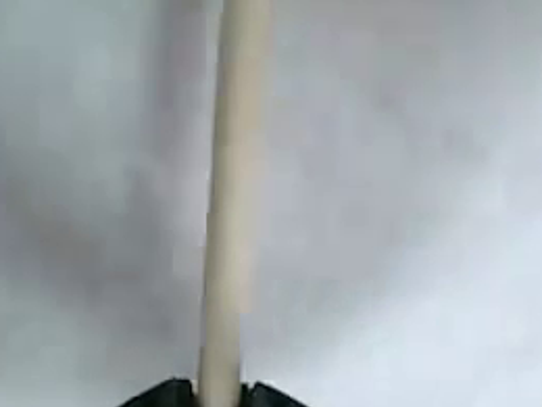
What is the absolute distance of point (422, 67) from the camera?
0.15m

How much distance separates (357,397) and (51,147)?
6.8cm

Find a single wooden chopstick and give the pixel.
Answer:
(234, 134)

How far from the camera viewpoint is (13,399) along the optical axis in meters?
0.16

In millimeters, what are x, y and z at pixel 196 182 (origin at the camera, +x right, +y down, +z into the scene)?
(-12, -3, 155)

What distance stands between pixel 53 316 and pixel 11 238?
0.049 ft

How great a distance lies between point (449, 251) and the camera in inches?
6.23

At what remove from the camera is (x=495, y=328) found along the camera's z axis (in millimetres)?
161

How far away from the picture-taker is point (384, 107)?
153 millimetres

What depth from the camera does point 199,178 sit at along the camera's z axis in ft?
0.51

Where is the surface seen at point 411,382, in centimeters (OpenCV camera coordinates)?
(2.5, 3.2, 16.3)

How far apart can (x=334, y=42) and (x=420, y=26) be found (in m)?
0.01

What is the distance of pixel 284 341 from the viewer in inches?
6.34

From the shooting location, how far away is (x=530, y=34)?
0.15 metres

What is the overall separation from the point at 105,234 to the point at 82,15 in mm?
35
